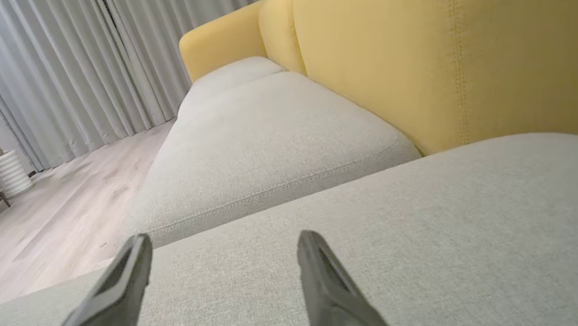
depth of the surface at (174, 88) ... 3.58 m.
distance between the surface at (393, 16) and the surface at (174, 88) ... 3.21 m.
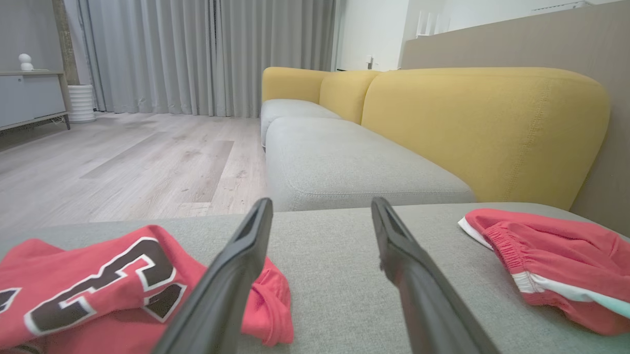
depth of the yellow backrest located at (481, 122) ... 0.76 m.
distance between the yellow backrest located at (481, 122) and the elastic waistband located at (508, 248) ... 0.63 m.
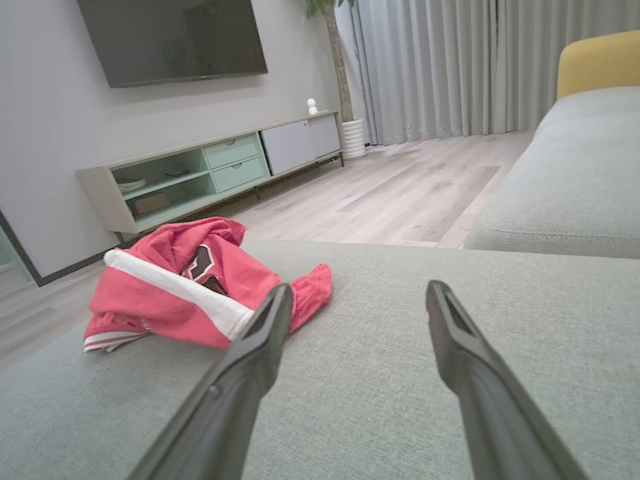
depth of the garment located at (191, 294) ... 0.30 m.
distance between the surface at (1, 342) and the surface at (41, 261) ... 0.58 m.
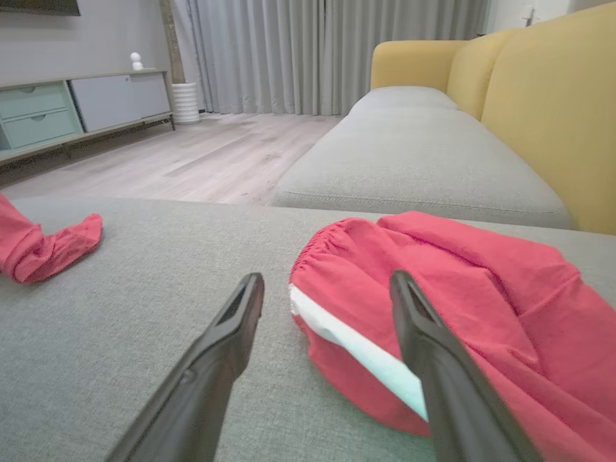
depth of the elastic waistband located at (321, 256) ... 0.20 m.
distance between the surface at (156, 427) and the elastic waistband located at (321, 256) ... 0.15 m.
